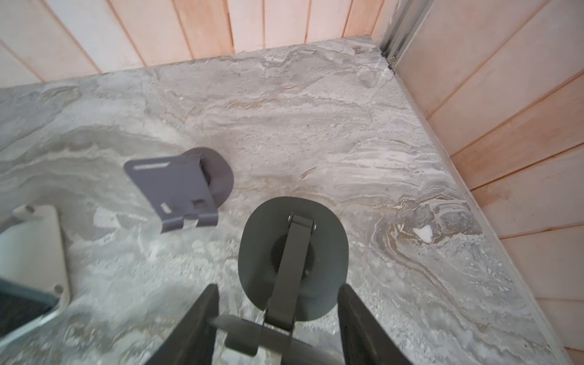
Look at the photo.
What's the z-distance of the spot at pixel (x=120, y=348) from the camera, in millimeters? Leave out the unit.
186
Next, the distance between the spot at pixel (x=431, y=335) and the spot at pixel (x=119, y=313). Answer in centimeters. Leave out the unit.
30.1
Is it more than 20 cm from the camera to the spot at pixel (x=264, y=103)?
Yes.
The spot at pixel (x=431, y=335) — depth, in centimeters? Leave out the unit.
19.7
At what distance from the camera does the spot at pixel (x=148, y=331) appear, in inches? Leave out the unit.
7.5
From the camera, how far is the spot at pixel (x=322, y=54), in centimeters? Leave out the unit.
33.6
